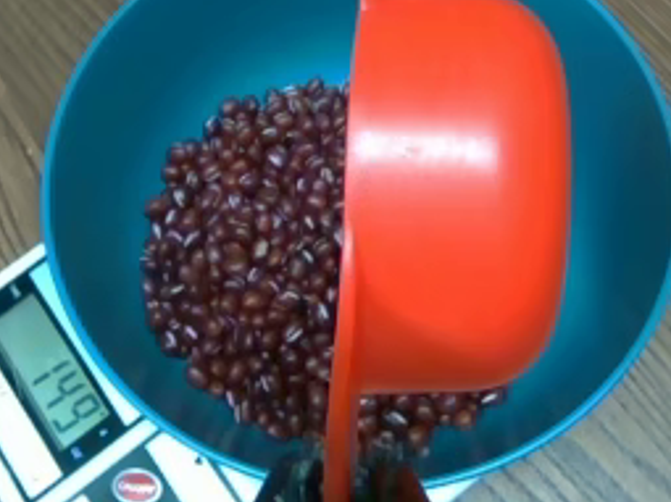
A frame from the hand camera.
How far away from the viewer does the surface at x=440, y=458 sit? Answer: Somewhere near 22.2 centimetres.
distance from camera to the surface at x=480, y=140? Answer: I'd estimate 10.7 centimetres.
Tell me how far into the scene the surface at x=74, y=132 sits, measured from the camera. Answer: About 23.4 centimetres from the camera.
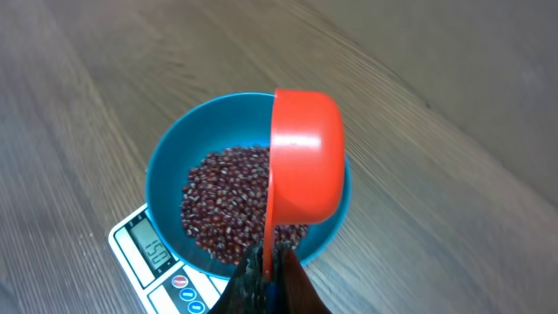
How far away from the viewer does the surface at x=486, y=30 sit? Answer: Somewhere near 30.7 centimetres.
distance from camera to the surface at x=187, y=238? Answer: I'd estimate 24.4 centimetres.
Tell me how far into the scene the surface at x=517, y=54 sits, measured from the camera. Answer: About 29.6 centimetres from the camera.
